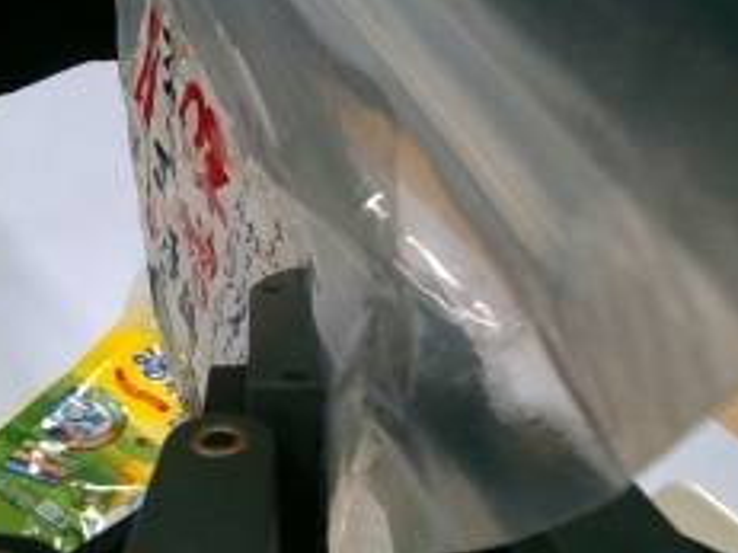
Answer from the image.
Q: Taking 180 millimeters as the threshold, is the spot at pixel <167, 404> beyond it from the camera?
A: yep
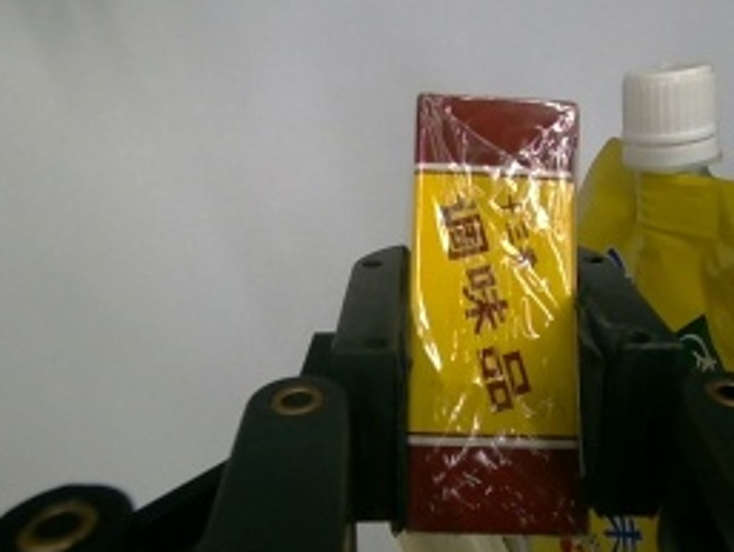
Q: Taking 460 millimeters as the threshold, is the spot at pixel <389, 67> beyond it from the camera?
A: nope
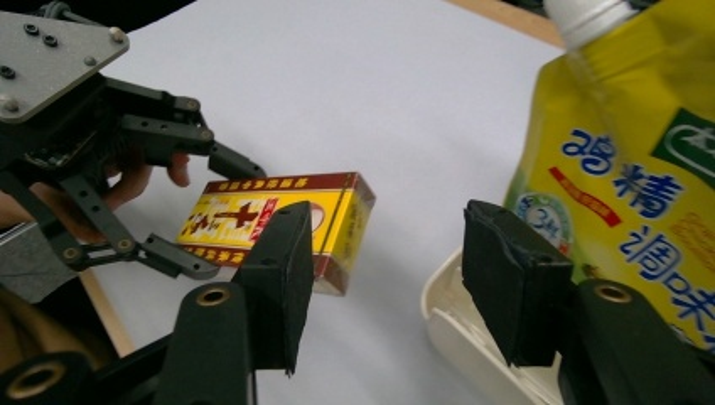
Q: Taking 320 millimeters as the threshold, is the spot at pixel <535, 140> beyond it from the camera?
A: nope
